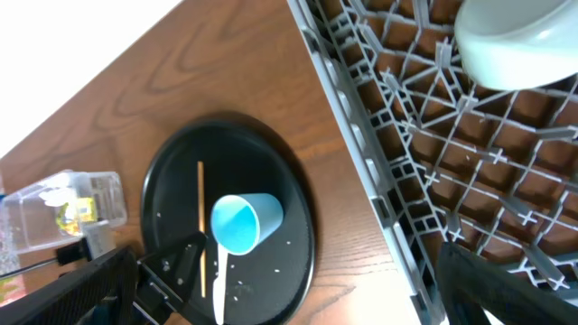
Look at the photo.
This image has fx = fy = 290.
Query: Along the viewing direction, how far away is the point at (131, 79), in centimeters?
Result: Maybe 59.0 centimeters.
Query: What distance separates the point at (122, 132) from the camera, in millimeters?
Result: Estimated at 612 millimeters.
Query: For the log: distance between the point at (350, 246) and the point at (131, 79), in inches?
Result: Roughly 20.7 inches.
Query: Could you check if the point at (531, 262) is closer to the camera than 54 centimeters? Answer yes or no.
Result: Yes
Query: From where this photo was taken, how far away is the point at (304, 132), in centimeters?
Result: It's 41.9 centimeters away.
